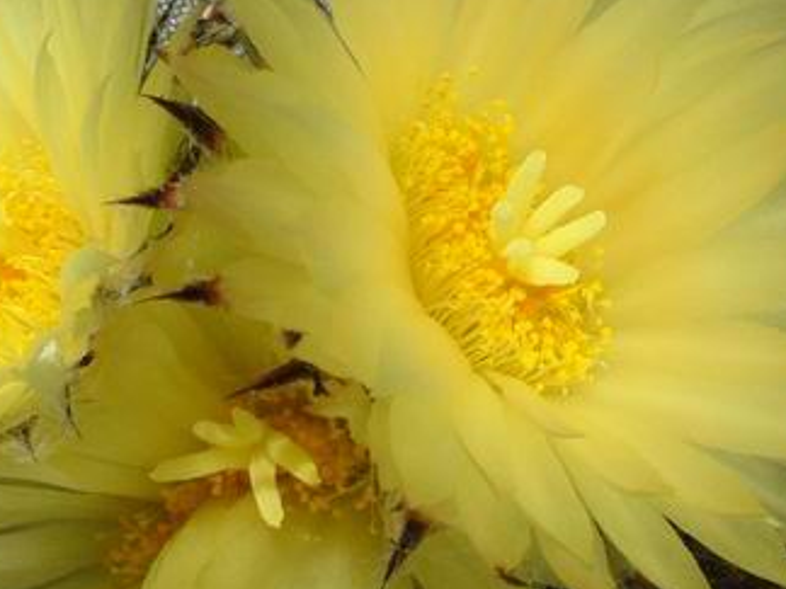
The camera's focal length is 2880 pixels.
Prompt: Need depth of the white pistil at pixel (246,456) from the camera.
A. 174 mm
B. 459 mm
C. 283 mm
Response: A

Prompt: the depth at the yellow flower at pixel (585,175)?
A. 467 mm
B. 735 mm
C. 297 mm
D. 188 mm
Response: D

Prompt: Less than 230 mm between the lens and the spot at pixel (69,461)?
A. No
B. Yes
Response: B

Prompt: Report the depth value at the flower center at pixel (500,246).
A. 185 mm
B. 274 mm
Response: A

Prompt: How far is the spot at pixel (52,587) from where the picture was taken?
A. 189 mm
B. 113 mm
C. 67 mm
Response: A

Prompt: How far is the spot at pixel (352,519) from where the picture was taken?
A. 178 mm
B. 120 mm
C. 264 mm
D. 81 mm
Response: A

